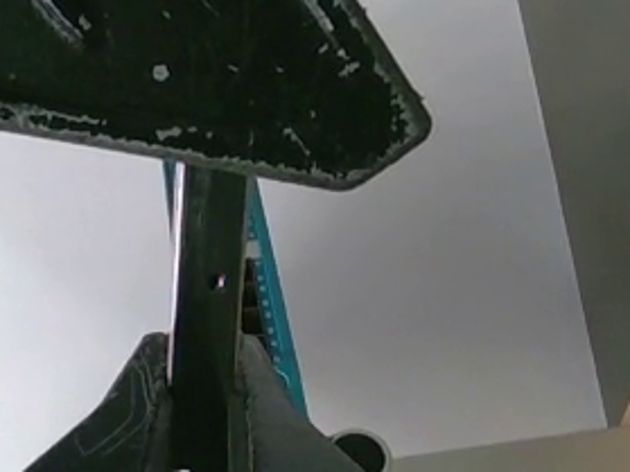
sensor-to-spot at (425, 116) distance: 3.8 in
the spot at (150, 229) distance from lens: 27.7 in
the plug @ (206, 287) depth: 4.1 in
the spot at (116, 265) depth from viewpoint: 27.6 in
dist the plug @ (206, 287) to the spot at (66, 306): 24.4 in
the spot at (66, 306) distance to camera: 27.3 in
